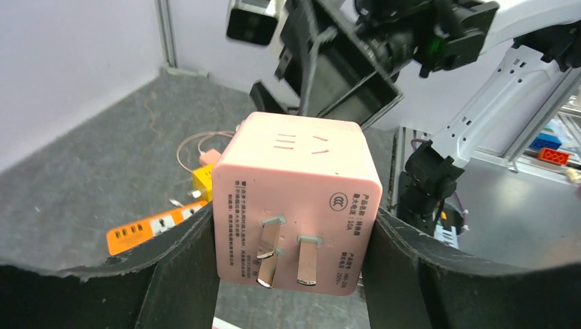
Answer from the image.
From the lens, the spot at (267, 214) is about 10.6 centimeters away.
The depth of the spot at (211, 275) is 11.1 centimeters.
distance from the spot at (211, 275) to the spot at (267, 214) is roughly 3.2 centimeters
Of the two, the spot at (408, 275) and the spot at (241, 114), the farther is the spot at (241, 114).
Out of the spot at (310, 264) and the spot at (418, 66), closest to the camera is the spot at (310, 264).
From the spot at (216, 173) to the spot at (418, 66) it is 75.8 centimeters.
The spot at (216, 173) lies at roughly 10.1 centimeters from the camera.
